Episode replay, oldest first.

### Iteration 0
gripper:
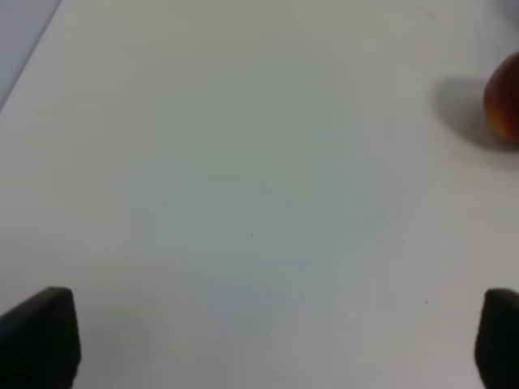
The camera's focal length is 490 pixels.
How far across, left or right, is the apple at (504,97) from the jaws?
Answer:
18.8 cm to the right, approximately.

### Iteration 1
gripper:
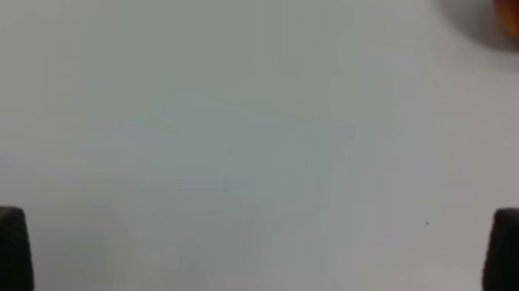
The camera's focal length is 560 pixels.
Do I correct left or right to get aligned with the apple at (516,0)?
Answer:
Right, no doubt.

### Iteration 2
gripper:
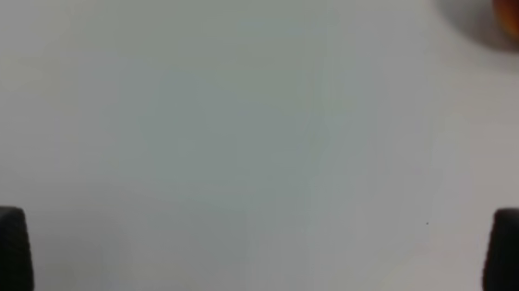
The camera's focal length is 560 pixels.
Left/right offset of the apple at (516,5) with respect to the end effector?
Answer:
18.9 cm to the right, approximately.
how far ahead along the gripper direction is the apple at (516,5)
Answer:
That'd be 28.6 cm.
